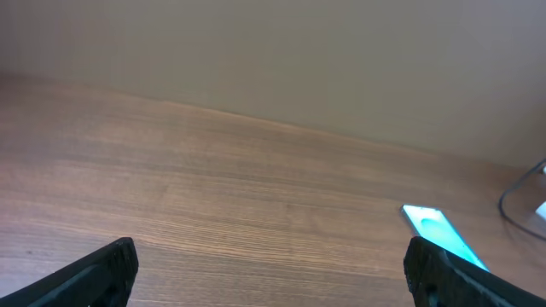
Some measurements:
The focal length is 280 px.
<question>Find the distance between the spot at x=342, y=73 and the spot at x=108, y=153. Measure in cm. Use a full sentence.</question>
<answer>In the real scene, the spot at x=342, y=73 and the spot at x=108, y=153 are separated by 46.0 cm, point to point.</answer>
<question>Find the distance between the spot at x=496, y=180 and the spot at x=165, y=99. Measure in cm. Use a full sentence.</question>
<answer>In the real scene, the spot at x=496, y=180 and the spot at x=165, y=99 are separated by 76.0 cm, point to point.</answer>
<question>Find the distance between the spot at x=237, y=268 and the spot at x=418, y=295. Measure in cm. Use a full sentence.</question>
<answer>In the real scene, the spot at x=237, y=268 and the spot at x=418, y=295 are separated by 22.6 cm, point to point.</answer>
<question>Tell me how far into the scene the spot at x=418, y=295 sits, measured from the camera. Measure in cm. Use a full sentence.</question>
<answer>Along the camera's viewing axis, the spot at x=418, y=295 is 8.9 cm out.</answer>
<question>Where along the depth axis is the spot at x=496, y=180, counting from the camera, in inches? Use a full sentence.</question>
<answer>The distance from the camera to the spot at x=496, y=180 is 24.3 in.</answer>
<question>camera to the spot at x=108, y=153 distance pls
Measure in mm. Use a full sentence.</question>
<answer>Looking through the camera, the spot at x=108, y=153 is about 404 mm away.</answer>
